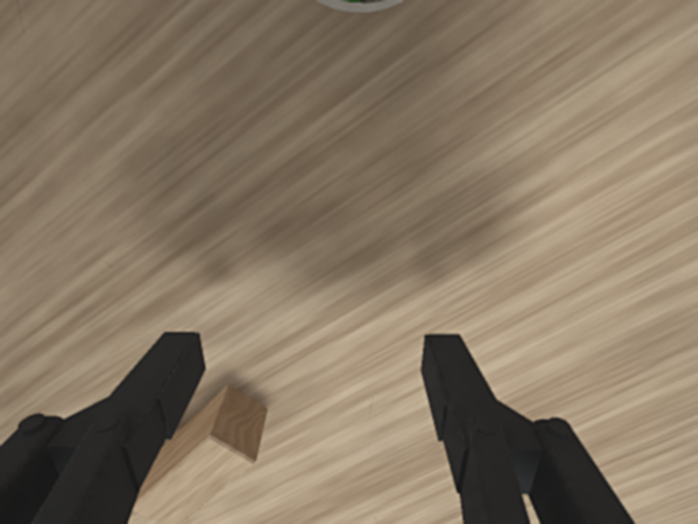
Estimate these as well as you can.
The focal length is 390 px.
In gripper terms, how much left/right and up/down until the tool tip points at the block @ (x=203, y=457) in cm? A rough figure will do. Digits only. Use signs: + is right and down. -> [-4, +6]
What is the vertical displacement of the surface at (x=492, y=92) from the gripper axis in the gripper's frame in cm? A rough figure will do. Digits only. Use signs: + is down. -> -7
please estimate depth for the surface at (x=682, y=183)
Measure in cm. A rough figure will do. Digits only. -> 14
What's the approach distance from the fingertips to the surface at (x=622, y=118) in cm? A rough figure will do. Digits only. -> 4
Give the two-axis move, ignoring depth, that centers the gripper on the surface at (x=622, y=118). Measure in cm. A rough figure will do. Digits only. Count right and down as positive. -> [+10, -6]
